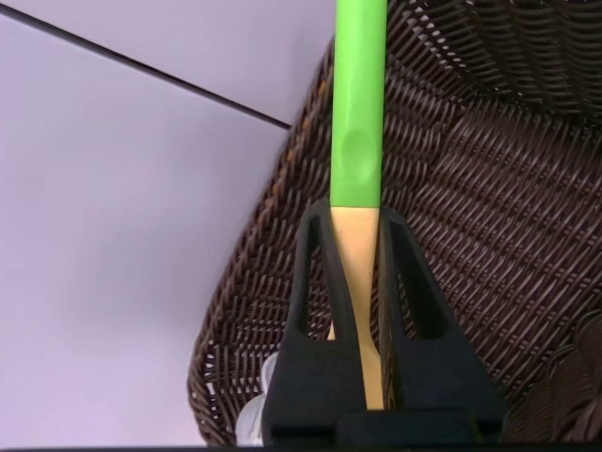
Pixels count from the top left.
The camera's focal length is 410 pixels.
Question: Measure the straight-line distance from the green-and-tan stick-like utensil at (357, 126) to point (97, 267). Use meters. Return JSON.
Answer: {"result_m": 0.173}

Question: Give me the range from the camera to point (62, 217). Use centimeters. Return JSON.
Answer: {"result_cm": 20.3}

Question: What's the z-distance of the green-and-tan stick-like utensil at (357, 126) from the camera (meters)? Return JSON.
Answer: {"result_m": 0.121}

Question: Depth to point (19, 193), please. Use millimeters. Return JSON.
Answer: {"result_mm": 188}

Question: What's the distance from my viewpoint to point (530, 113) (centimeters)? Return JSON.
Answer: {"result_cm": 22.4}

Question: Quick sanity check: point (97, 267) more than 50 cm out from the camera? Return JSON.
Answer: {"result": false}

